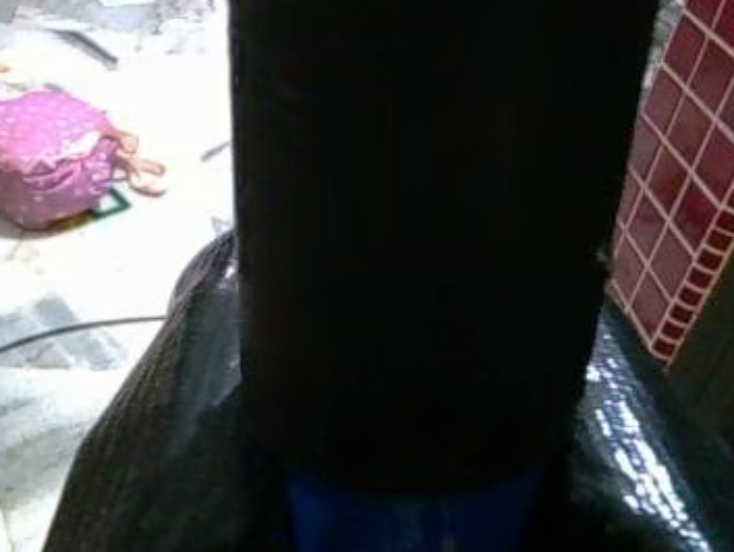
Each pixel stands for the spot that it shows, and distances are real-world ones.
how far between the point at (83, 247) and the point at (21, 432) About 13.4 inches.
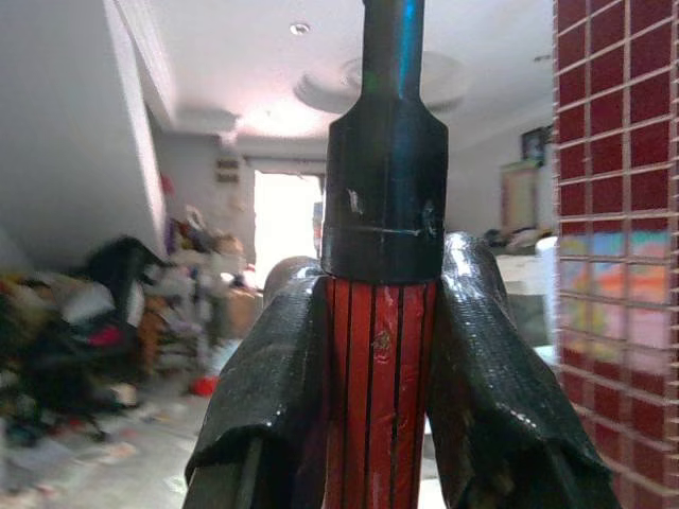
how far between the red dustpan handle seen at (375, 393) and the point at (658, 410) About 20.6 inches.
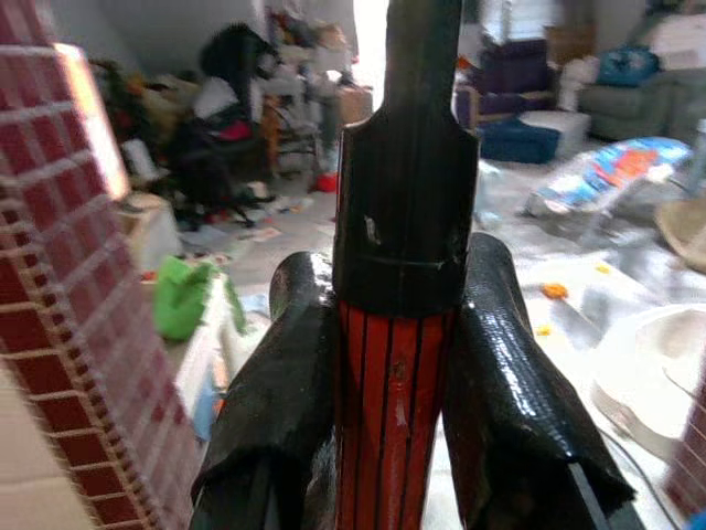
how far between the point at (179, 415) and the red-and-black dustpan handle seen at (388, 407) About 25.8 inches.
